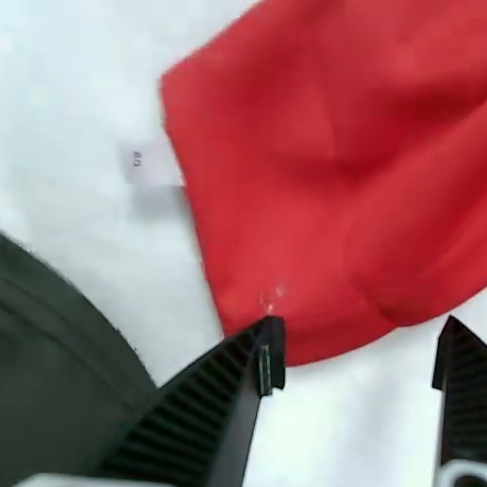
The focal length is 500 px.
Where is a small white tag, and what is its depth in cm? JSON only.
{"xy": [150, 161], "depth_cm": 14.9}
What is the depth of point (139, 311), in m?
0.16
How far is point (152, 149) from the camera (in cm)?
14.8
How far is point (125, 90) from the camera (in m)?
0.15
